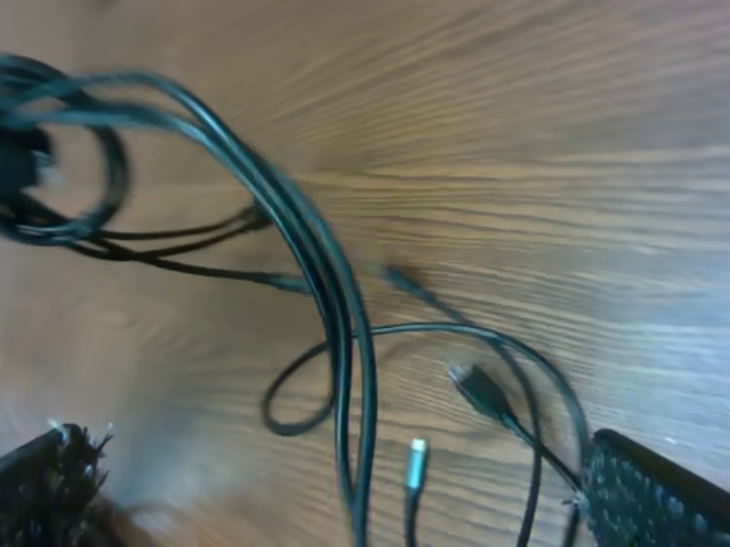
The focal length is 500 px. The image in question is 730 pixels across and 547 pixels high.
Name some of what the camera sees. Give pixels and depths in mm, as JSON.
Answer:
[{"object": "silver plug", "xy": [415, 456], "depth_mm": 299}]

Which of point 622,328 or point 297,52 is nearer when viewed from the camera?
point 622,328

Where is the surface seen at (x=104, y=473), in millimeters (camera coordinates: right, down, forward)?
(-279, 214, 516)

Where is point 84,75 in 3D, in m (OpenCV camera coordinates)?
(-0.533, -0.377, 0.910)

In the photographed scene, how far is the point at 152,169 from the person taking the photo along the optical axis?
24.42 inches

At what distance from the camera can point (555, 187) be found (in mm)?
286

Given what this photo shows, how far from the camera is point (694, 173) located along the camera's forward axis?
0.24m

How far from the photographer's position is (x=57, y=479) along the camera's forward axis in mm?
77

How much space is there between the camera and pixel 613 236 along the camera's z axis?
0.855ft

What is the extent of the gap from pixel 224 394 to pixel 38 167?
28.3 cm

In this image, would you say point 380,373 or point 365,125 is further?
point 365,125

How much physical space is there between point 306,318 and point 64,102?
24.4 centimetres

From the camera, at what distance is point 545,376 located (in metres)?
0.27

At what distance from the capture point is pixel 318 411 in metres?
0.35

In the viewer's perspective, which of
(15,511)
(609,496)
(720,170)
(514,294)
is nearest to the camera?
(15,511)

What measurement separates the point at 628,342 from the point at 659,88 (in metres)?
0.14

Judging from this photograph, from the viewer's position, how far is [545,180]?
0.29 metres
